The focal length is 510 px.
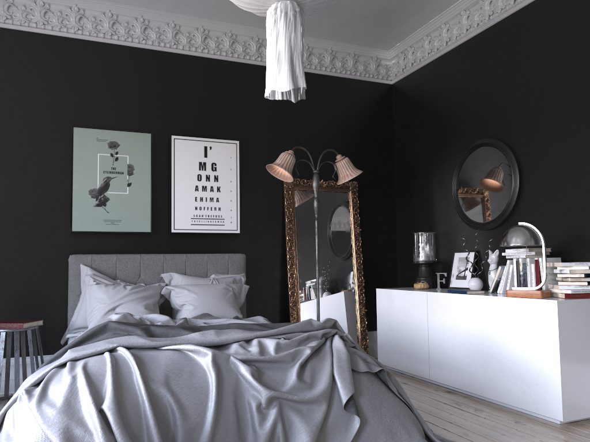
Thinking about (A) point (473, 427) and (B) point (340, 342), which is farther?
(A) point (473, 427)

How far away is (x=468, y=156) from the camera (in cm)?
534

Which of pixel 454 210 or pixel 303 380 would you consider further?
pixel 454 210

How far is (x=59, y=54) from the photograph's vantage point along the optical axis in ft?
17.0

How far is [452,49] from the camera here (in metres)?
5.65

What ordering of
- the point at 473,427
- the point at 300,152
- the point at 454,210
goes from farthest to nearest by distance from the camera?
the point at 300,152 > the point at 454,210 > the point at 473,427

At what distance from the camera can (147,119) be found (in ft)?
18.0

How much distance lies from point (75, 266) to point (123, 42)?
239cm

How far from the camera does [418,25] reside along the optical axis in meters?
5.90

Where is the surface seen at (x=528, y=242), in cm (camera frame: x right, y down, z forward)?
(177, 8, 389)

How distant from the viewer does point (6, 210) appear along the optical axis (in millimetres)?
4899

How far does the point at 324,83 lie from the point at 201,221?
234 cm

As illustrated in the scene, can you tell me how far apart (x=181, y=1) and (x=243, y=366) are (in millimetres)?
4055

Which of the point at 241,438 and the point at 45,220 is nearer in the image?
the point at 241,438

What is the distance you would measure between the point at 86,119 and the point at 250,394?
12.0ft

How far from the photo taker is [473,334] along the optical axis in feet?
14.3

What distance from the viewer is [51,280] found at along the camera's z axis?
5.01 meters

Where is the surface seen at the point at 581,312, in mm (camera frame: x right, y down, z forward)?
(2073, 587, 3695)

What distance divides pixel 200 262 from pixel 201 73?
2120 mm

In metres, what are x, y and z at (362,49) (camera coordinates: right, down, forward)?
(0.86, -2.30, 6.46)

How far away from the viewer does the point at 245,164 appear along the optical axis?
5867mm

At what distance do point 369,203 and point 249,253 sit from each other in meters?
1.71

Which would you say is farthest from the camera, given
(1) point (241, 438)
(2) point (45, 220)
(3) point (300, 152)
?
(3) point (300, 152)
